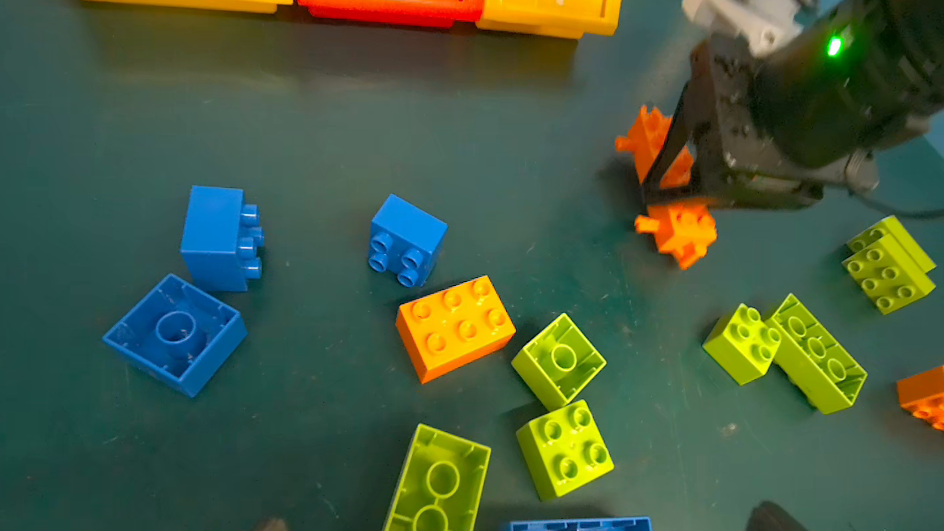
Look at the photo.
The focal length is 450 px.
Input: Were the photo printed and hung upside down on a wall, which of the small blue brick @ (408,232) or the hollow-up blue brick @ (182,332) would be seen nearer the ceiling?
Output: the hollow-up blue brick
Input: Consider two statements: the hollow-up blue brick @ (182,332) is to the right of the small blue brick @ (408,232), and the hollow-up blue brick @ (182,332) is to the left of the small blue brick @ (408,232). Which statement holds, the first claim or the second claim?
Output: the second claim
Input: In top-left-origin pixel coordinates, is the y of the hollow-up blue brick @ (182,332) minus the y of the small blue brick @ (408,232) positive or negative?
Output: positive
Input: If a crop box centered on the small blue brick @ (408,232) were slid until it was centered on the hollow-up blue brick @ (182,332), would it slide right or left?
Output: left
